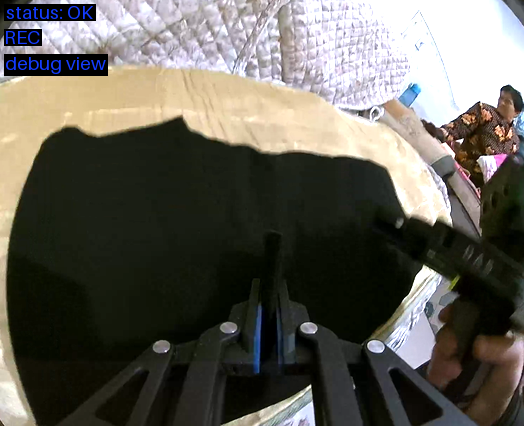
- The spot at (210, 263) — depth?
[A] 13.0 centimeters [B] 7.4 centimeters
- A
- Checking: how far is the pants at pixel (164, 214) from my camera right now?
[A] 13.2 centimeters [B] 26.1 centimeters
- A
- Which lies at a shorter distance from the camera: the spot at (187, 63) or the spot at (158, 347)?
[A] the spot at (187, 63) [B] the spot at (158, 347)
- B
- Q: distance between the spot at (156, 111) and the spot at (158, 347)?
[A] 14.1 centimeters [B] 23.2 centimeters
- B
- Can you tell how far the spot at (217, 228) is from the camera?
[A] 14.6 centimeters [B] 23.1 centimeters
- A
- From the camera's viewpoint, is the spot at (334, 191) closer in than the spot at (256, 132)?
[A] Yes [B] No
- A
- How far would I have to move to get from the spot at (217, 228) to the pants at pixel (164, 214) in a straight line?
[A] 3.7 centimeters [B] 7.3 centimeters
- A
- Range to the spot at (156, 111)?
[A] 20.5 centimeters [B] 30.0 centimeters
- A
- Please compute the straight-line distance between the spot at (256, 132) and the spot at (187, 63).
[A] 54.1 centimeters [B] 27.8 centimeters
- B
